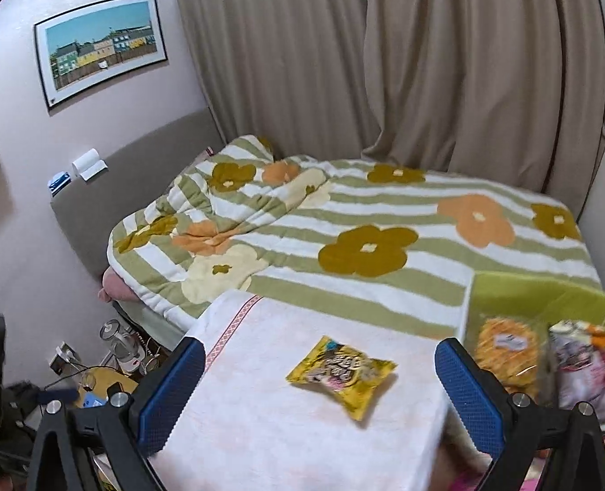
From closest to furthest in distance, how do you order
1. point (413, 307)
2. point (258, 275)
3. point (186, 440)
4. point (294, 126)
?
point (186, 440)
point (413, 307)
point (258, 275)
point (294, 126)

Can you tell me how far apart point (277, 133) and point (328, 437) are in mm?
1498

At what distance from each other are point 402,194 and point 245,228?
1.918 ft

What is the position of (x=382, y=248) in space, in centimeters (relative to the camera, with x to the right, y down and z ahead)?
(22.0, 0.6, 73.0)

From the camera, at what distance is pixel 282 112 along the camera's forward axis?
4.489 feet

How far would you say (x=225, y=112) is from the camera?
1.45 metres

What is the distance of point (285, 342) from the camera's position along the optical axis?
38.8cm

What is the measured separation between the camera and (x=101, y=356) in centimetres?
103.0

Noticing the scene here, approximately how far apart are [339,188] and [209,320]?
81.0cm

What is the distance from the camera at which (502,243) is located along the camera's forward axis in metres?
0.65

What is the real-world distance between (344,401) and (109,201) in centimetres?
122.5

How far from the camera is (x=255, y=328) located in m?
0.42

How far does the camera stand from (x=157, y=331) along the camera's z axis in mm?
812

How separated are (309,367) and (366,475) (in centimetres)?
15.7

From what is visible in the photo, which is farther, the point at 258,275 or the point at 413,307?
the point at 258,275

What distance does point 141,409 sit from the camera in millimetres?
64

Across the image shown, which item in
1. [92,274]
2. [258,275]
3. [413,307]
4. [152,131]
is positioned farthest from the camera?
[152,131]

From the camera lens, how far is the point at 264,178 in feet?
3.62

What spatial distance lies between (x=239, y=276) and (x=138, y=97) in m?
1.13

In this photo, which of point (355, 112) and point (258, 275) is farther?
point (355, 112)

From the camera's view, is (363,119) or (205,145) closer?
(363,119)

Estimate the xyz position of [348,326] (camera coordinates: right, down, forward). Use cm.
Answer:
(6.8, 12.0, 39.0)

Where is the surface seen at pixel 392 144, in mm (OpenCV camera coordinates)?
(432, -501, 1221)
